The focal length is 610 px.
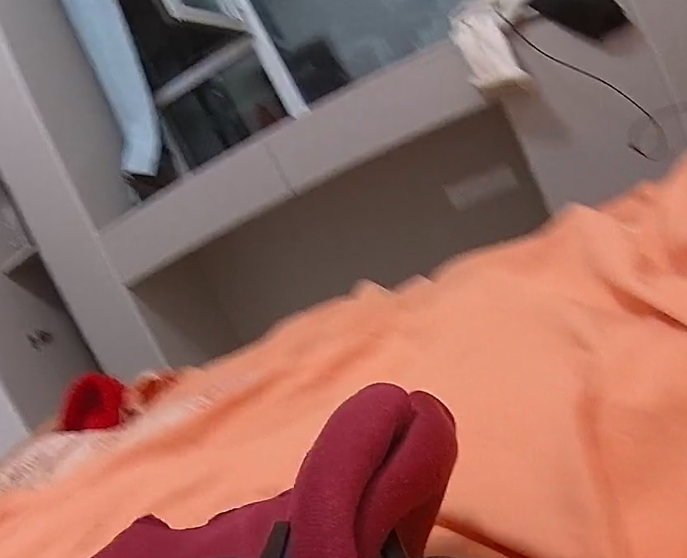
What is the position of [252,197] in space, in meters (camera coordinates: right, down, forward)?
(-0.278, -0.255, 1.859)

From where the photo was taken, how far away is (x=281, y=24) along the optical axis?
2.492 meters

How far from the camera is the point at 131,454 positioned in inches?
23.85

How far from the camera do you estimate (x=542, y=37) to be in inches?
60.25

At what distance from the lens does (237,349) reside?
2.483 meters

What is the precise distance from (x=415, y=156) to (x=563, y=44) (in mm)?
799

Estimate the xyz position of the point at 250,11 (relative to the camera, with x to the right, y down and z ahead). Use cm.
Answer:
(-37.8, -115.0, 238.9)

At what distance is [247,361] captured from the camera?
3.990 ft

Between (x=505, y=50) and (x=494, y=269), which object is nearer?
(x=494, y=269)

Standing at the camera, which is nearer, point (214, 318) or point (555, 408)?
point (555, 408)

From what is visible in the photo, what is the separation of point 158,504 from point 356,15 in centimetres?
238.8

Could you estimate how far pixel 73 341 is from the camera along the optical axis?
2384 mm

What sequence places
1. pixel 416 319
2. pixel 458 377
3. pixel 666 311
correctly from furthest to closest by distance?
pixel 416 319 → pixel 458 377 → pixel 666 311

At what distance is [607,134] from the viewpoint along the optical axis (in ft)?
5.093

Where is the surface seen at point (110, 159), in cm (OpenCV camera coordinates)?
(-89.5, -49.4, 222.8)

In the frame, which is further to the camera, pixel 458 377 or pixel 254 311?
pixel 254 311

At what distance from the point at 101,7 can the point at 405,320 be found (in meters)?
2.284

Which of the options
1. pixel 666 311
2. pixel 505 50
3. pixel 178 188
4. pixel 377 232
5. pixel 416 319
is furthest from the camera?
pixel 377 232

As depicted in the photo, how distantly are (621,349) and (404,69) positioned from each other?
1.500 meters

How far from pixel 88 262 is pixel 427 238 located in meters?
1.242

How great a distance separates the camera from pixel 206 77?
253.6 centimetres

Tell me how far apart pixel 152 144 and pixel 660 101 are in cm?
169.7

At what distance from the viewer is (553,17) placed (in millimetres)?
1510
